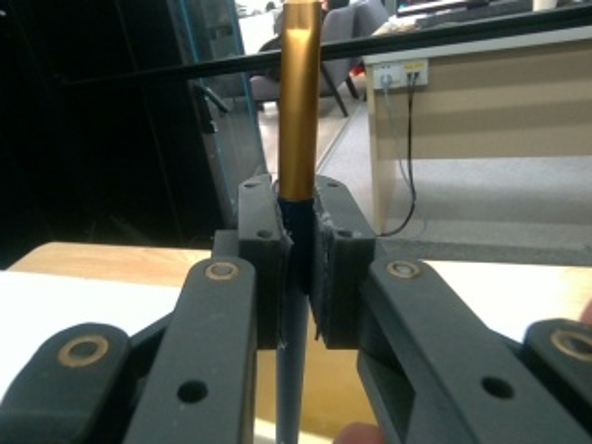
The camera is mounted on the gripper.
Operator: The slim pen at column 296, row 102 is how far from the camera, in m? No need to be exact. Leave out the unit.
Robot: 0.10
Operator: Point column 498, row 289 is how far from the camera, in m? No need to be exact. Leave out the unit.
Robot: 0.39
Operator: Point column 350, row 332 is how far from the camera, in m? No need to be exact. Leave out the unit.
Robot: 0.09
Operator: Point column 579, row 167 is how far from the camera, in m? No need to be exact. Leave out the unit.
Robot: 1.93
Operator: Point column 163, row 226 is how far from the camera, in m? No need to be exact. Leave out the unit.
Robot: 1.49
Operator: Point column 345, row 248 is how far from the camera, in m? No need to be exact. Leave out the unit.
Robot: 0.08
